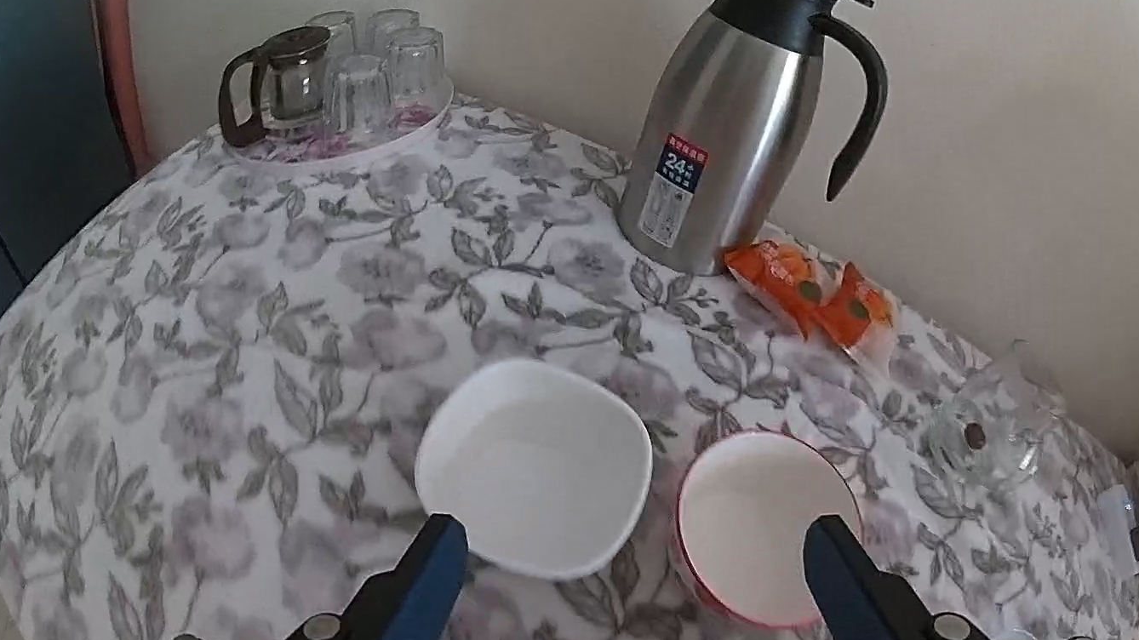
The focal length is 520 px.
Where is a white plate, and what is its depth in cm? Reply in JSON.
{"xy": [532, 454], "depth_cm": 31.4}
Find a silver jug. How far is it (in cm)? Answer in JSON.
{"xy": [730, 111], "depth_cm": 33.4}
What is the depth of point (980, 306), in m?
0.500
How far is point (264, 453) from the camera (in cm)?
26.6
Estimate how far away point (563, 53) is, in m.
0.482
